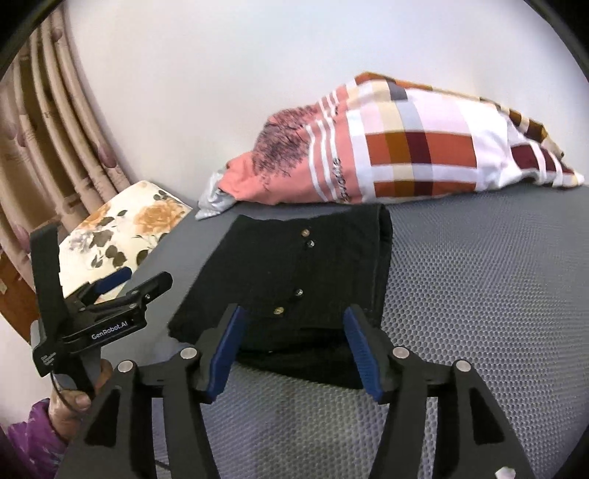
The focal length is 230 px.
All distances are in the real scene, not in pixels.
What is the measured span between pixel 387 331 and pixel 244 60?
1.955 feet

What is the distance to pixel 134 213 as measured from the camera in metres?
0.64

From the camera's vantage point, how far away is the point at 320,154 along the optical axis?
0.34 meters

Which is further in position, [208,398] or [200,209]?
[200,209]

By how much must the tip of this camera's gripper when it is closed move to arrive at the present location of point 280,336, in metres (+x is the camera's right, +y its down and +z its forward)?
(-0.012, 0.040, 0.062)

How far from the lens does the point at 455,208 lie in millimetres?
272

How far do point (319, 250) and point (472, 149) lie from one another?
28.0cm

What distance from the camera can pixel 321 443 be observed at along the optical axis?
0.14 metres

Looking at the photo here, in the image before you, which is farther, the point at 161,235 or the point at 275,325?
the point at 161,235

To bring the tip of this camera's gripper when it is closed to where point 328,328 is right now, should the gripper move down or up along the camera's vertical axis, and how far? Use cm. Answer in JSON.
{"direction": "down", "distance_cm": 2.4}

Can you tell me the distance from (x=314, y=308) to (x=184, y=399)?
0.503 ft

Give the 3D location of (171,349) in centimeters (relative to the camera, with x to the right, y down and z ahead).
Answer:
(-17.8, 14.7, 27.8)

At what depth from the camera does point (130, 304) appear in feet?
0.49

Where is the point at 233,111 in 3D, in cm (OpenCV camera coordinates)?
(-15.4, -36.4, 50.2)

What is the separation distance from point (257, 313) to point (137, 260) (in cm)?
52.7

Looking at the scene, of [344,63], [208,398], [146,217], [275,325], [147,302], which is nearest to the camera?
[208,398]

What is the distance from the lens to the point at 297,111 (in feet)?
1.45

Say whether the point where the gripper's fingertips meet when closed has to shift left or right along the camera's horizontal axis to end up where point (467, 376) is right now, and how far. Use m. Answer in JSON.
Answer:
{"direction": "right", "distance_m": 0.062}

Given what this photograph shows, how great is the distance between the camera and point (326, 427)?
14.9 cm

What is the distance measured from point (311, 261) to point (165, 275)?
154mm

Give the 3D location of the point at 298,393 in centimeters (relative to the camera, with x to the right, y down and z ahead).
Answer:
(0.6, 13.4, 18.3)

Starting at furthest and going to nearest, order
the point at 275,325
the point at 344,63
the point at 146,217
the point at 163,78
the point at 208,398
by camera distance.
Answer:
the point at 146,217 > the point at 163,78 > the point at 344,63 > the point at 275,325 > the point at 208,398

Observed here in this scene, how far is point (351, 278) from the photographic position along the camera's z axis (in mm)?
193

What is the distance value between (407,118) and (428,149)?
2.21 inches

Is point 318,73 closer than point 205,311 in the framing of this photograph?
No

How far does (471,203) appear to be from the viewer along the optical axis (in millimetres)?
264

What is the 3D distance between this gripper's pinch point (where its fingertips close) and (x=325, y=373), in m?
0.09
